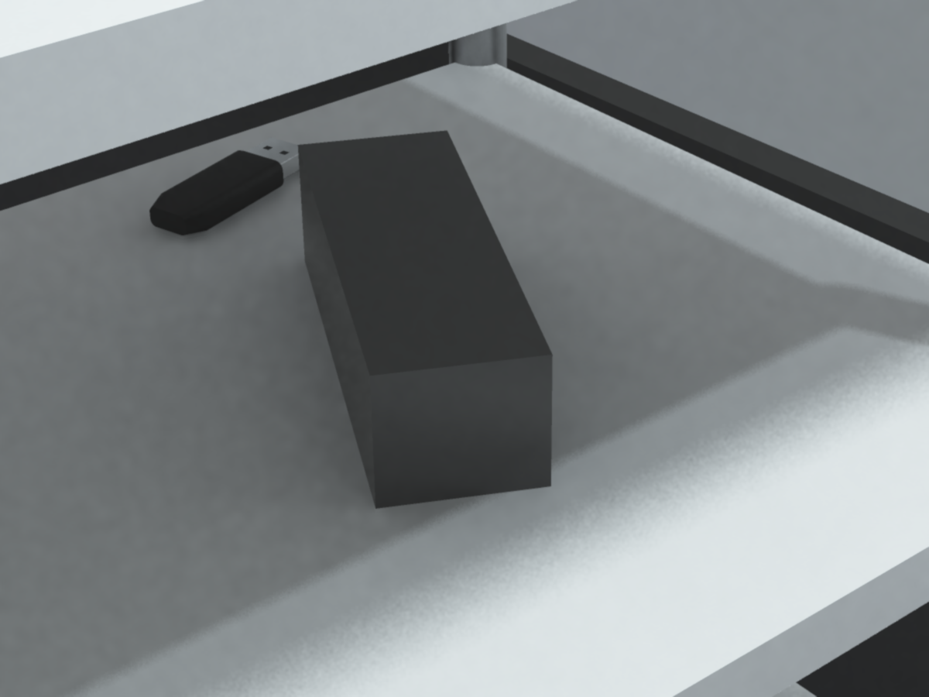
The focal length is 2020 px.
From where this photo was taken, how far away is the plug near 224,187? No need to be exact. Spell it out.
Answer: Nineteen inches.
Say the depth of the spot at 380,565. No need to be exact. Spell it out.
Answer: Fourteen inches.
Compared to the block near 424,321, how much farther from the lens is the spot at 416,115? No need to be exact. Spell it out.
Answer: Six inches.
